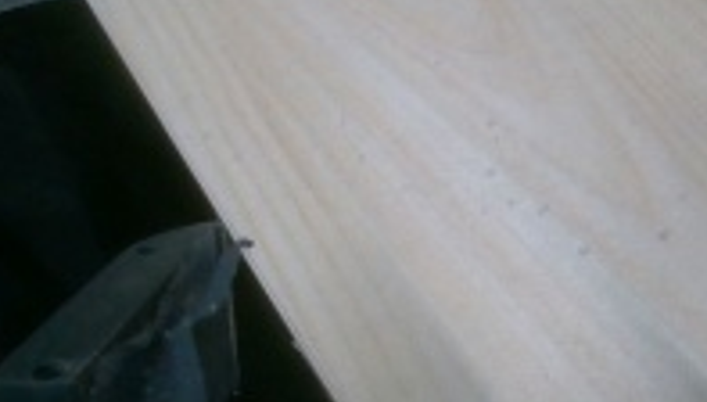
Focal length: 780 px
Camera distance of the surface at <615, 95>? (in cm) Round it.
Depth: 14 centimeters.
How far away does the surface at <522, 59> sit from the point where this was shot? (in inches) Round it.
Approximately 6 inches.
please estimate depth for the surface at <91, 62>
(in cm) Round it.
I'd say 32 centimeters.
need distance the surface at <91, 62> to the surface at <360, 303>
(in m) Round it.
roughly 0.23 meters
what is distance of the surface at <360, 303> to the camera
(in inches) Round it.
It's roughly 5 inches from the lens.
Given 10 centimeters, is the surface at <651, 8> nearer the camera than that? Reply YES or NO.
NO
